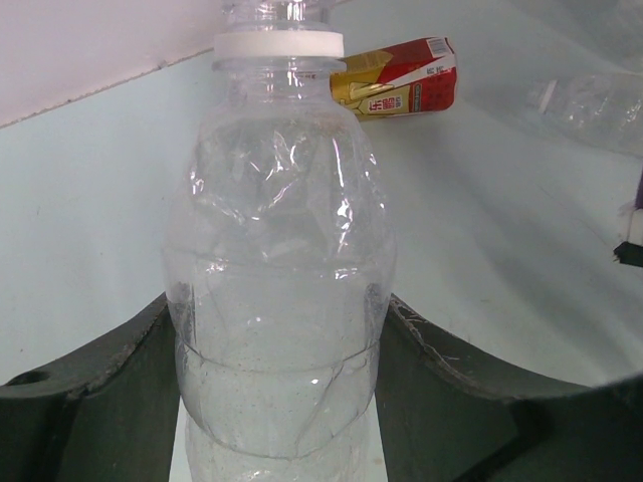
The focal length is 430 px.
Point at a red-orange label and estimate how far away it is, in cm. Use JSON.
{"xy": [393, 75], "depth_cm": 42.7}
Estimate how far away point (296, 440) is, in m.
0.103
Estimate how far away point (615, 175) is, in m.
0.401
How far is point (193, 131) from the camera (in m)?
0.518
